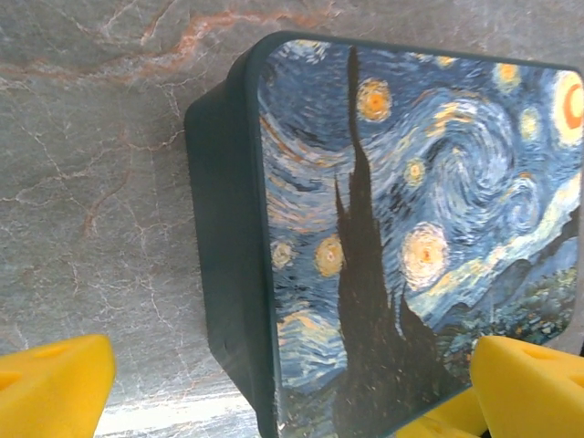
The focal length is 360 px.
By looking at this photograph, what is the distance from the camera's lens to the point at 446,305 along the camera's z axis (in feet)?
0.426

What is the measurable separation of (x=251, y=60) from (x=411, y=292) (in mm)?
88

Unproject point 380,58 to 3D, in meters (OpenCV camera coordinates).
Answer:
(0.027, -0.047, 0.104)

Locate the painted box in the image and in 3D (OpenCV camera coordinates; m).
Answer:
(411, 228), at (0.040, 0.003, 0.117)

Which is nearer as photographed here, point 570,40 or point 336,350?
point 336,350

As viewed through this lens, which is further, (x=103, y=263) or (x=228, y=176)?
(x=103, y=263)

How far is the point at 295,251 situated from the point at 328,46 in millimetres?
56

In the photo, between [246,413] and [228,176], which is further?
[246,413]

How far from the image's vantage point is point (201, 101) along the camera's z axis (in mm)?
130

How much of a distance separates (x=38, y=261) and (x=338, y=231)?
111 millimetres

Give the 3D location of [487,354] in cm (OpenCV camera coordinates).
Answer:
(4.9, 3.3, 8.7)

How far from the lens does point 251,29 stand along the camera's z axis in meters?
0.162

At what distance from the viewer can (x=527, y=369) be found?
73 millimetres

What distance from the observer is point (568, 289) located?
0.176 meters

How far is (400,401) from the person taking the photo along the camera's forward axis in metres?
0.123

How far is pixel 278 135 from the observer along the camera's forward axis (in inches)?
3.58

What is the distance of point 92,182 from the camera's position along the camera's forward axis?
13.7 centimetres

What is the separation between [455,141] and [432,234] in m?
0.033
